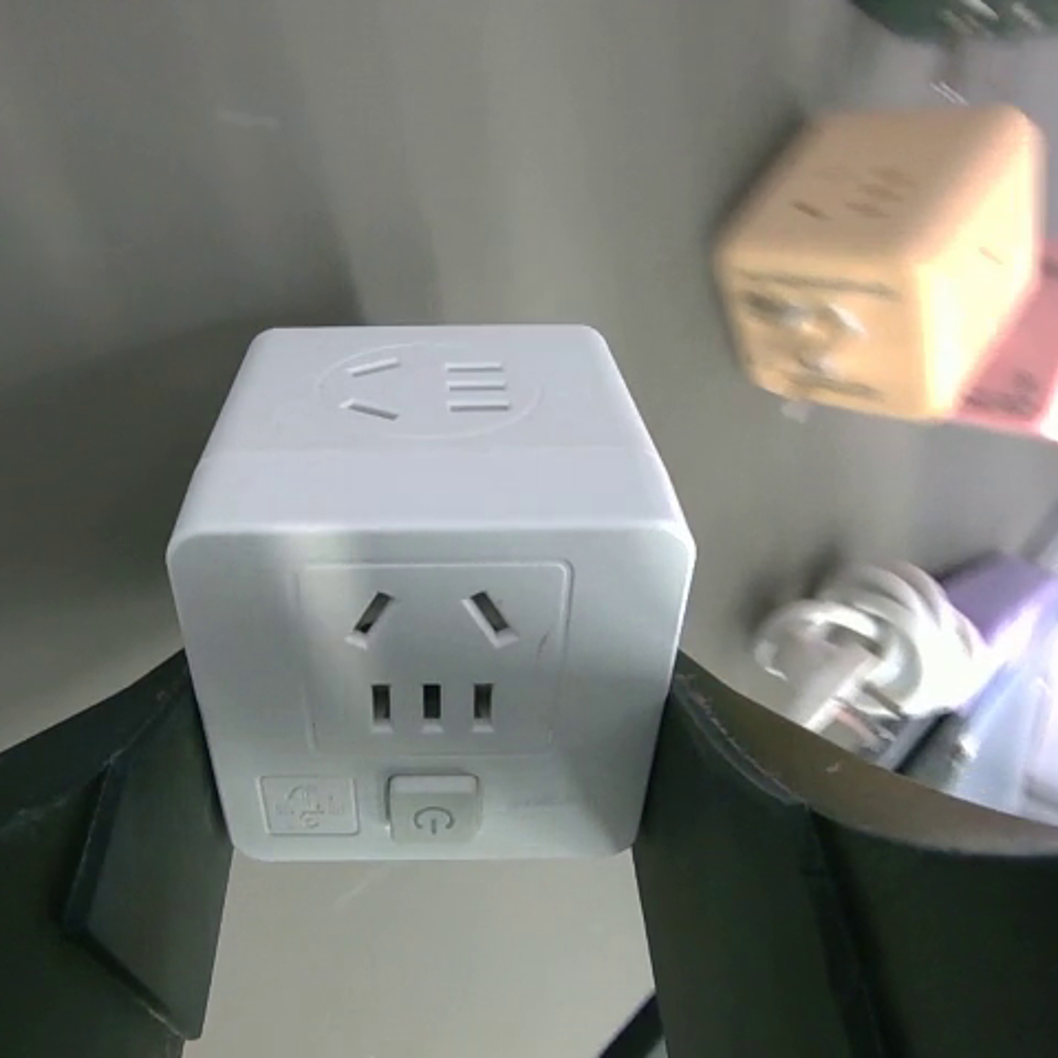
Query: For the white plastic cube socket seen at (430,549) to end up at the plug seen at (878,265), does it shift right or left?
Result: Right.
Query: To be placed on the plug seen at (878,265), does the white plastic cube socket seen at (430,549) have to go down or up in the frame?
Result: Up.
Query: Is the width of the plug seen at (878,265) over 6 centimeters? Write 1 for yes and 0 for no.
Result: 1
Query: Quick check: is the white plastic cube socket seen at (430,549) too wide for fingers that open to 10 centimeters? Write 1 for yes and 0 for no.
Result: 0
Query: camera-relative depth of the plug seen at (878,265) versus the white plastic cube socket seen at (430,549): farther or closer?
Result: Farther.
